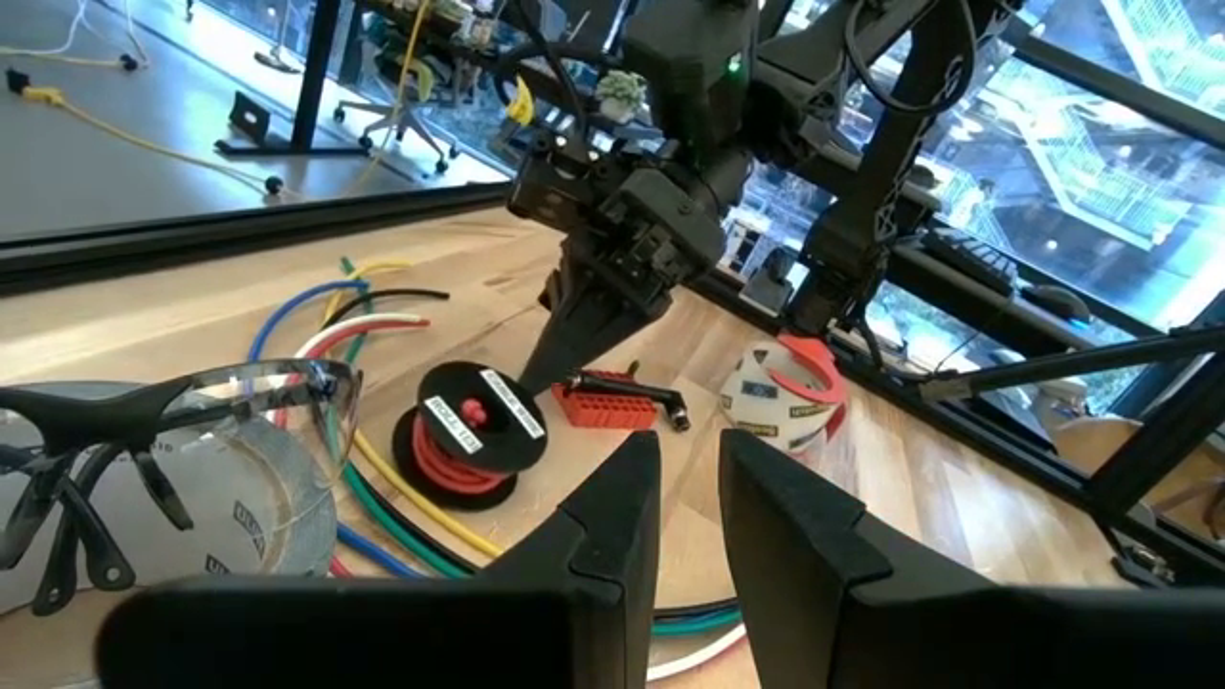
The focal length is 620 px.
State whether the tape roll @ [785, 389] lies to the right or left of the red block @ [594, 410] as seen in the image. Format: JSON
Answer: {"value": "right"}
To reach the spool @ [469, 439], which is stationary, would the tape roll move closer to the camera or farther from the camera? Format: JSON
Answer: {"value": "closer"}
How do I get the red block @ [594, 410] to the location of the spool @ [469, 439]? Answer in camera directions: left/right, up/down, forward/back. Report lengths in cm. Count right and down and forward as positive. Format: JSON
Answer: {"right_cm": -5.2, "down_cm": 0.3, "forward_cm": -11.0}
